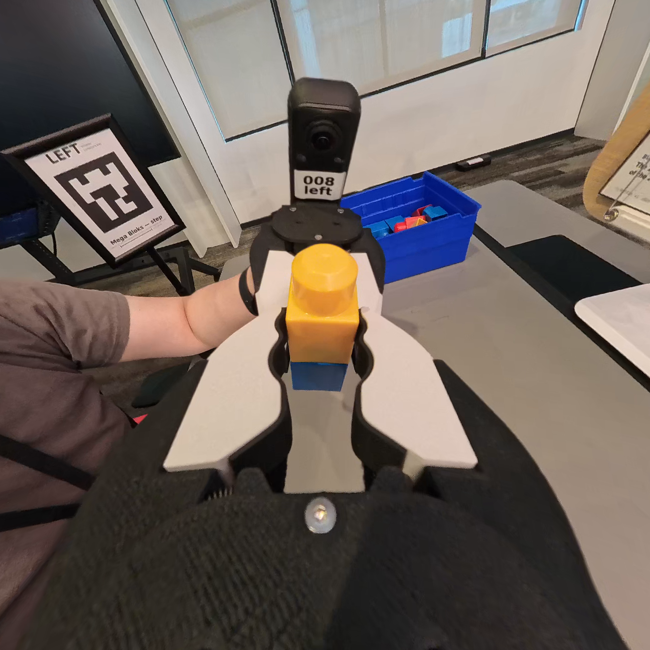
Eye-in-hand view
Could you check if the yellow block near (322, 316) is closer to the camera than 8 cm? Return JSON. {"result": false}
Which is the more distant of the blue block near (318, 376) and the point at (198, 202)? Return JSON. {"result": "point at (198, 202)"}
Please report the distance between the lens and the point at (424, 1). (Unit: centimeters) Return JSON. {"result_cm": 200.6}
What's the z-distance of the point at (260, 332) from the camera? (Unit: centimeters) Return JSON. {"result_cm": 10.7}
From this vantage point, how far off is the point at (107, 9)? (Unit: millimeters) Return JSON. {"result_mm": 1607}
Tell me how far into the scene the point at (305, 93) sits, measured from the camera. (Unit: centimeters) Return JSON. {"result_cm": 16.0}
